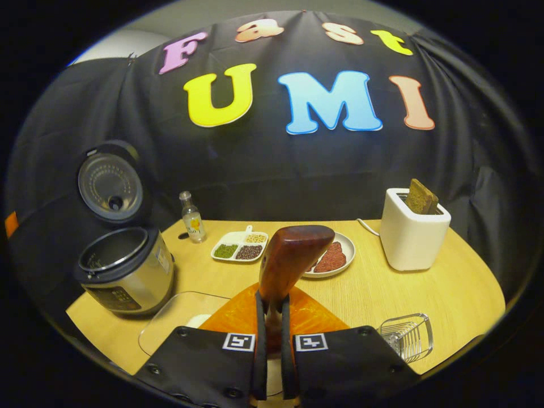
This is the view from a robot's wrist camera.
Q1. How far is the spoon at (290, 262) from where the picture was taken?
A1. about 0.078 metres

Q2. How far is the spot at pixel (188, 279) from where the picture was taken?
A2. about 0.408 metres

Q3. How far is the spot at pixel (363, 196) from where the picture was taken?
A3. about 0.667 metres

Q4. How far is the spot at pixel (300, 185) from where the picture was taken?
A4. about 0.707 metres

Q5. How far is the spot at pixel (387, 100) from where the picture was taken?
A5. about 0.499 metres

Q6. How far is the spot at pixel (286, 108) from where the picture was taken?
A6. about 0.607 metres

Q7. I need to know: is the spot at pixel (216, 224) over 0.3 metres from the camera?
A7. yes

